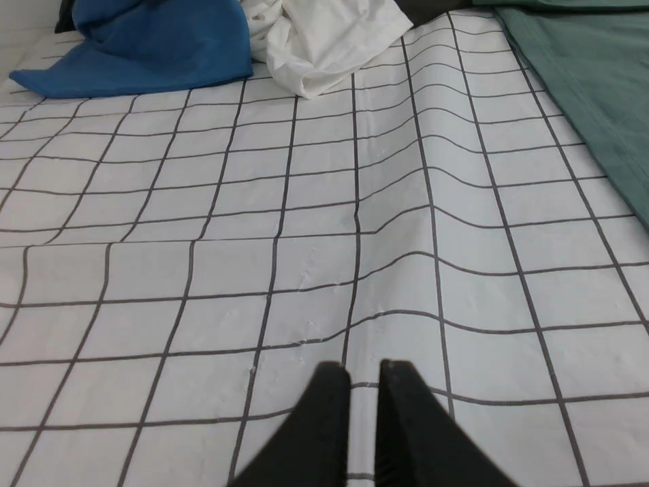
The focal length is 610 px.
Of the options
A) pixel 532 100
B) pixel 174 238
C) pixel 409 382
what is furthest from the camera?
pixel 532 100

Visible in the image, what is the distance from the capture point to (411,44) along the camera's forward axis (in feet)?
1.84

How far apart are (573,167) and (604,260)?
8.9 centimetres

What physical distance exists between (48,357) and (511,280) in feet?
0.79

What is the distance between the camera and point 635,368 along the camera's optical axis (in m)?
0.26

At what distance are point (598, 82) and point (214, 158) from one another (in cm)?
29.3

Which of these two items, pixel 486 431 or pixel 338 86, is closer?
pixel 486 431

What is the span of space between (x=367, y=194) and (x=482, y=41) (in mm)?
246

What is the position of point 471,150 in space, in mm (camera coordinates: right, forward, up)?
(99, 413, 63)

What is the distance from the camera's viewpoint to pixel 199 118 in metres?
0.52

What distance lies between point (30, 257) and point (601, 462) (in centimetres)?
32.0

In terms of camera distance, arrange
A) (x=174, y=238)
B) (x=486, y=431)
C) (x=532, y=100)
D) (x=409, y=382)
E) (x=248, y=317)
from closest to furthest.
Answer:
(x=409, y=382), (x=486, y=431), (x=248, y=317), (x=174, y=238), (x=532, y=100)

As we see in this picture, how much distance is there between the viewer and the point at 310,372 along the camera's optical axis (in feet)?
0.93

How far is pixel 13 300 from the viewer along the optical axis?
35.7 cm

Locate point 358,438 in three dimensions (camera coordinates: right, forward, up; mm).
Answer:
(14, 247, -79)

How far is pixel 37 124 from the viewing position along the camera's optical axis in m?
0.53

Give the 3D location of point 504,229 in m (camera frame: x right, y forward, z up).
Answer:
(0.103, 0.348, 0.008)

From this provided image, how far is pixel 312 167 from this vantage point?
431mm

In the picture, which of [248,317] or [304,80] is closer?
[248,317]

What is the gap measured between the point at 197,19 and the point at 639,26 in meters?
0.38

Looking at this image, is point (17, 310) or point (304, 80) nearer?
point (17, 310)

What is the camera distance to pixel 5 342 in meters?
0.34

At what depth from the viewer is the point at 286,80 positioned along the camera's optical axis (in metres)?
0.52
